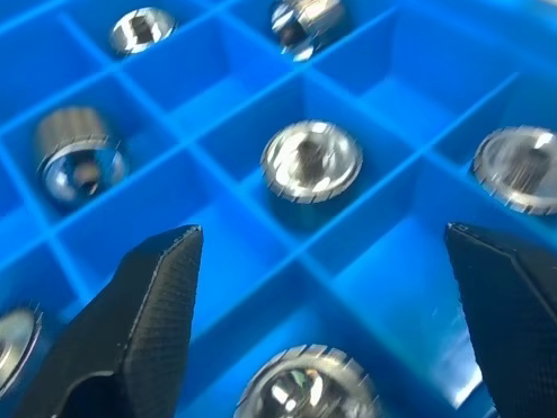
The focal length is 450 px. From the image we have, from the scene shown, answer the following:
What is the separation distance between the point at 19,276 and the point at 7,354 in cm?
2.3

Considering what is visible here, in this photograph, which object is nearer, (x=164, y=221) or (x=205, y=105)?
(x=164, y=221)

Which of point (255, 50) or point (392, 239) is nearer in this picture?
point (392, 239)

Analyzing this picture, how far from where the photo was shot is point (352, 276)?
151 millimetres

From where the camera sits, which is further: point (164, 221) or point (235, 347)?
point (164, 221)

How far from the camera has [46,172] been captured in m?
0.161

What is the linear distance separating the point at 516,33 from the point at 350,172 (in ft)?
0.237

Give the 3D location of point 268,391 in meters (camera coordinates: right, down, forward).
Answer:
(-0.002, 0.048, 0.115)

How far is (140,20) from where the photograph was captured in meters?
0.209

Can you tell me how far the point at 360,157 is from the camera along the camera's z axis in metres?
0.153

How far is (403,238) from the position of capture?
6.19 inches

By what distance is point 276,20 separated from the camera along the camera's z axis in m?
0.202

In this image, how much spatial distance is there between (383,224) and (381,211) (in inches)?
0.40

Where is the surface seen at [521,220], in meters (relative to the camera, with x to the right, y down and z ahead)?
(0.068, 0.003, 0.122)

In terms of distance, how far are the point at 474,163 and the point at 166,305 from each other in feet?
0.379

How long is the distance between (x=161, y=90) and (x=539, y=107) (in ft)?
0.493

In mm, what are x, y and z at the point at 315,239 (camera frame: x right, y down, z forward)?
(10, 9, 125)

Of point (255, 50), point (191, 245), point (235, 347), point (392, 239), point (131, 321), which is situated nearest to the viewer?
point (131, 321)

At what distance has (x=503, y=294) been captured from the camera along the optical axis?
0.260 feet

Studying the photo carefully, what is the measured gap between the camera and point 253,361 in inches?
5.49

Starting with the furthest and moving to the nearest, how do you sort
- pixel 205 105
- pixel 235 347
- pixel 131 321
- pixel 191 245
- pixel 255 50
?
pixel 205 105 → pixel 255 50 → pixel 235 347 → pixel 191 245 → pixel 131 321

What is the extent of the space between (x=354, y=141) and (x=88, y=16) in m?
0.144

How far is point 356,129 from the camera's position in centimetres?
15.8
